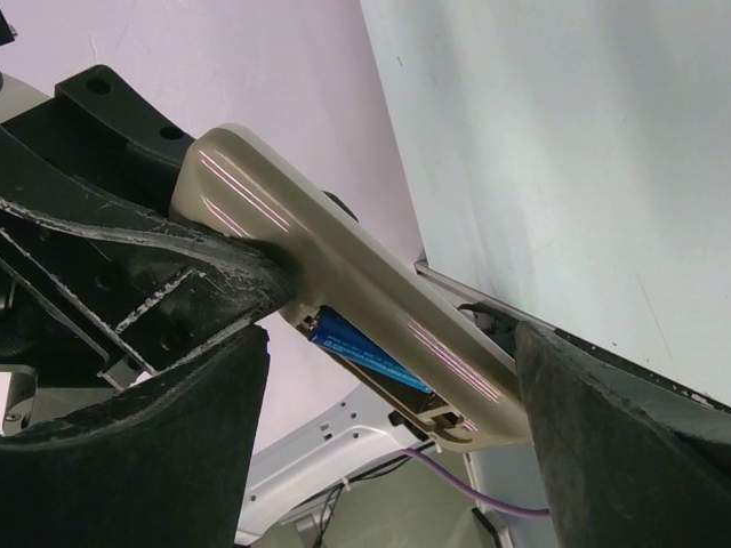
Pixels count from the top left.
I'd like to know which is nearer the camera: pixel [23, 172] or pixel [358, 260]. pixel [358, 260]
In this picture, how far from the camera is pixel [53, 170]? approx. 16.1 centimeters
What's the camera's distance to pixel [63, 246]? approx. 16.8 centimeters
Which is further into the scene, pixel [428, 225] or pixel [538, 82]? pixel [428, 225]
